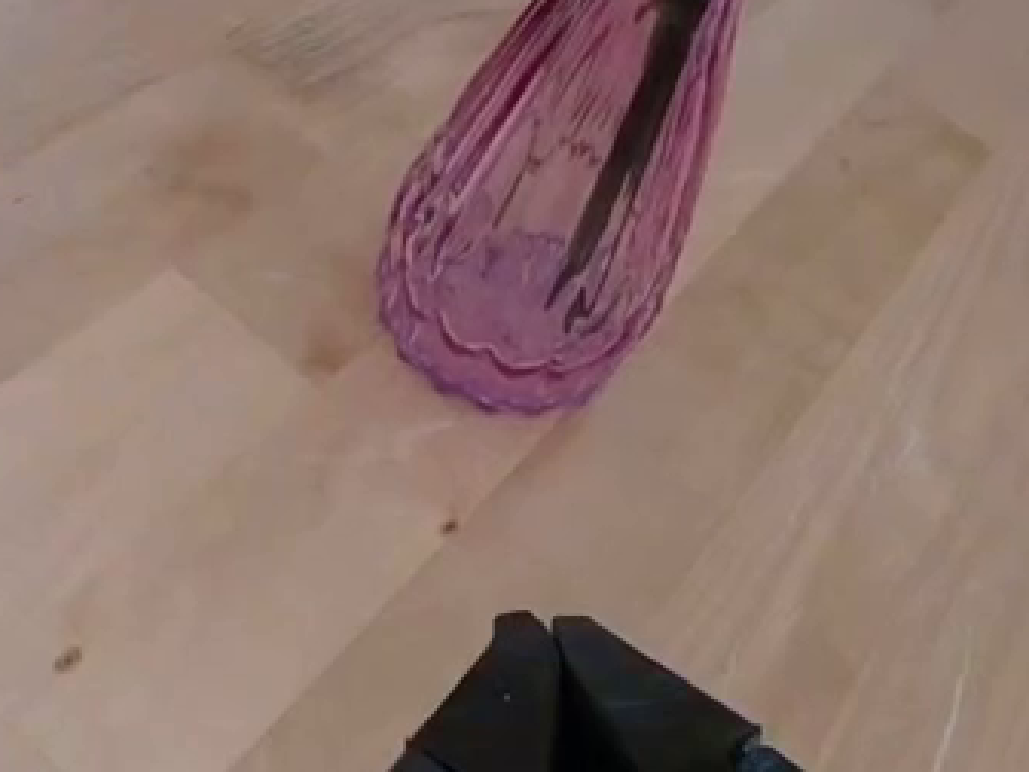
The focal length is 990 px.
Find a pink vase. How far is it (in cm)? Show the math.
Pixel: (548, 196)
Opposite edges: (451, 116), (693, 201)
Span in the image = √((693 - 451)² + (201 - 116)²) = 256 px
Actual span ≈ 5.4 cm
Distance = focal length · actual span / span in the image = 990 · 5.4 / 256 = 20.9 cm
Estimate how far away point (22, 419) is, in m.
0.210
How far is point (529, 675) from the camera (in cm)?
8.6
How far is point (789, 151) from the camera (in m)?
0.310
